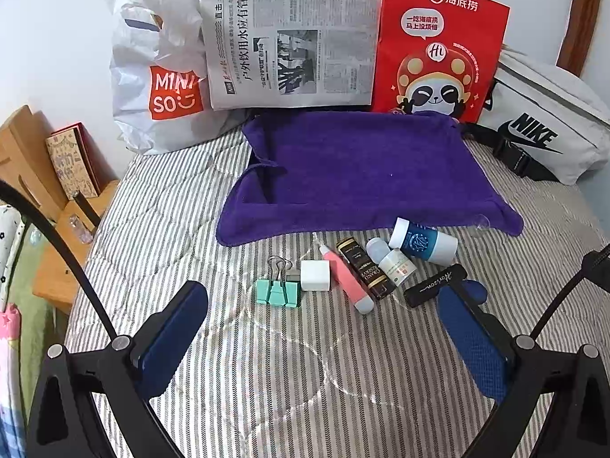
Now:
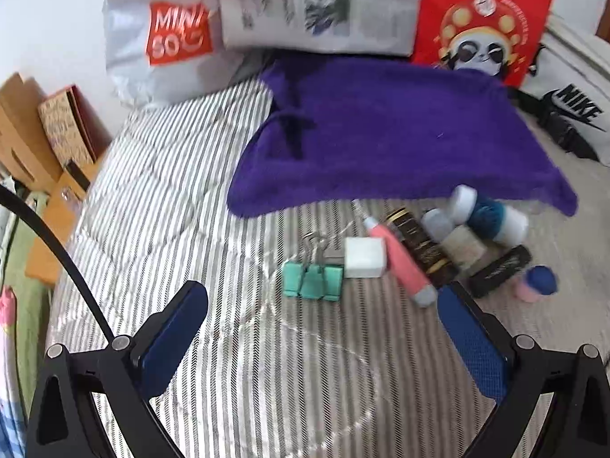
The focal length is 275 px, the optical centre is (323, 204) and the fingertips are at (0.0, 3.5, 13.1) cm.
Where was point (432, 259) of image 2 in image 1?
[371, 276]
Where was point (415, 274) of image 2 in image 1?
[358, 288]
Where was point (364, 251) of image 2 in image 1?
[315, 270]
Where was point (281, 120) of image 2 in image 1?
[258, 170]
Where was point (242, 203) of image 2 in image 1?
[227, 236]
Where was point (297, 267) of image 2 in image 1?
[266, 282]
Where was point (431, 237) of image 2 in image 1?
[372, 260]
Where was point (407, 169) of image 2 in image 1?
[362, 204]
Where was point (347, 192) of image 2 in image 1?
[307, 226]
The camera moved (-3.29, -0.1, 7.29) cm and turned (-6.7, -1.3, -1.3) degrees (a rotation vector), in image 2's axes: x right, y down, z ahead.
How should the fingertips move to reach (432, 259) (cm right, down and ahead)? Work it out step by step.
Match in image 1: (371, 276)
Lens distortion: too large to triangulate
Depth by eye ≈ 20.6 cm
Right of the camera ≈ 8.7 cm
Down from the camera ≈ 4.4 cm
Offset = (right, down, depth) - fingertips = (8.7, 4.4, 20.6) - (0.0, 3.5, 13.1) = (8.7, 0.9, 7.5) cm
Would closing now pinch that exact spot? no
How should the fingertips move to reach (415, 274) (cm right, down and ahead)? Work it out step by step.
Match in image 1: (358, 288)
Lens distortion: too large to triangulate
Depth by eye ≈ 19.7 cm
Right of the camera ≈ 7.1 cm
Down from the camera ≈ 5.3 cm
Offset = (right, down, depth) - fingertips = (7.1, 5.3, 19.7) - (0.0, 3.5, 13.1) = (7.1, 1.8, 6.6) cm
Would closing now pinch that exact spot? no
